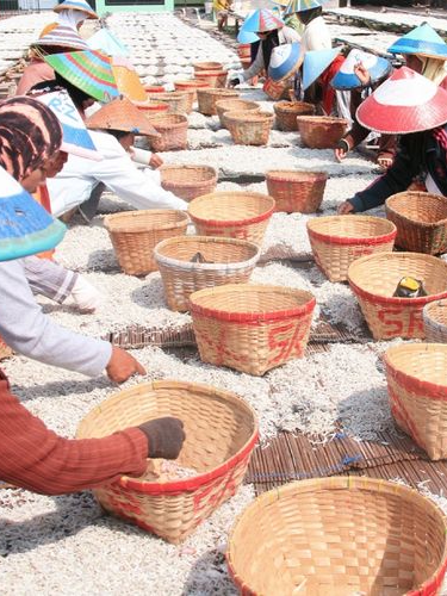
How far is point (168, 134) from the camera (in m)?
5.719
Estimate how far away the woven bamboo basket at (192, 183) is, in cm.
447.3
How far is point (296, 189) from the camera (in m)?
4.316
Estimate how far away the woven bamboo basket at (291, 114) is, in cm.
655.1
